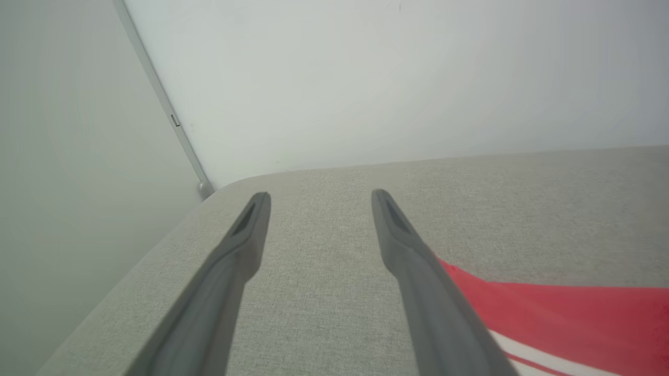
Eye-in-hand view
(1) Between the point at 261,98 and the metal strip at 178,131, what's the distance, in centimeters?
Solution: 30.2 centimeters or so.
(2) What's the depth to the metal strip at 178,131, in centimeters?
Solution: The depth is 77.0 centimeters.
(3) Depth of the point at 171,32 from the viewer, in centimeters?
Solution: 63.9 centimeters.
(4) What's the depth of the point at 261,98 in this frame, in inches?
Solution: Its depth is about 26.8 inches.
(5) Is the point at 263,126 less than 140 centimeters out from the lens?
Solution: Yes
